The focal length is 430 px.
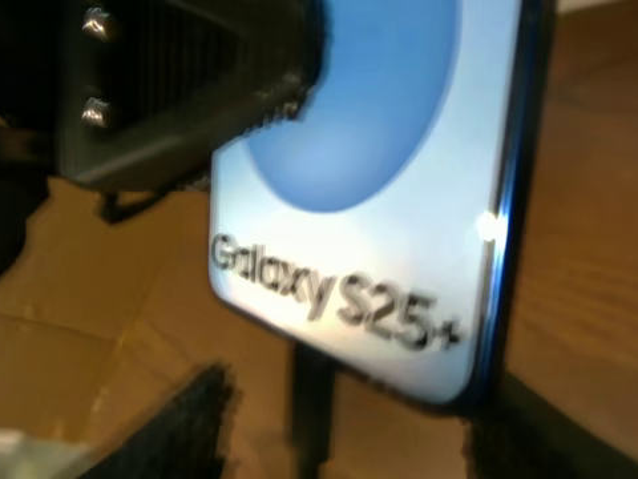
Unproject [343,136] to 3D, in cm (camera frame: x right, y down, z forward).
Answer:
(0.4, -1.7, 7.0)

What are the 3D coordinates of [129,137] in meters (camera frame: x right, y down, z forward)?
(-0.042, -0.022, 0.096)

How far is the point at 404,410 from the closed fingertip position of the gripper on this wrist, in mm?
346

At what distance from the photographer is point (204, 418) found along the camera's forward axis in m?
0.082

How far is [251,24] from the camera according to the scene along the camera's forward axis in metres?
0.073

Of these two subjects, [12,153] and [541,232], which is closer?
[12,153]

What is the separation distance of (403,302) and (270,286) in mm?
32

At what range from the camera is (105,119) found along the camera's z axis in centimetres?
10.0

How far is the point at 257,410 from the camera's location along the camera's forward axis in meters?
0.546

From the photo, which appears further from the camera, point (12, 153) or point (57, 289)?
point (57, 289)

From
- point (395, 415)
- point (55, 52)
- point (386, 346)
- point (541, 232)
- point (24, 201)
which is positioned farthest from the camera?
point (395, 415)

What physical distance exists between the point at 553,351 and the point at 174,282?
68.4 cm

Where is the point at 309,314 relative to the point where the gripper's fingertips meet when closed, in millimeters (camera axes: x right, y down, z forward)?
(-4, -21, -17)

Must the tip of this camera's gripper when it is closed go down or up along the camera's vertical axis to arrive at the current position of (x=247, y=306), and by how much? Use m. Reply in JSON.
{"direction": "up", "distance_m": 0.020}

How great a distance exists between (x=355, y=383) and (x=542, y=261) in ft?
0.737

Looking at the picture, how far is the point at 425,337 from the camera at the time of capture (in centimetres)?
6.0

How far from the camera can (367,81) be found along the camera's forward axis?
66 mm

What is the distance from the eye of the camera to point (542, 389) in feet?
1.081

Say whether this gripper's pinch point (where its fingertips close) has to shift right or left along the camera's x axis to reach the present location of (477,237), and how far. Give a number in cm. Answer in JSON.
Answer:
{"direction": "right", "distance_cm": 1.8}

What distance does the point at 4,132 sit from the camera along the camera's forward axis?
0.117m

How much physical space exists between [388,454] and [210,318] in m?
0.393

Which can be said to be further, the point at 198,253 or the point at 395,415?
the point at 198,253

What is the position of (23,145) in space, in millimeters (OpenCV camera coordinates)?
(-81, -26, 119)

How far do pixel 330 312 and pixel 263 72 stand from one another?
0.138 ft

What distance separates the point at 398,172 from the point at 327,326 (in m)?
0.030

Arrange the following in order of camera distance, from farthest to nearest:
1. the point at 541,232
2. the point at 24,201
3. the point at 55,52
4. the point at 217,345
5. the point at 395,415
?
the point at 217,345, the point at 395,415, the point at 541,232, the point at 24,201, the point at 55,52

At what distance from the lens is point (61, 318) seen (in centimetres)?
83.3
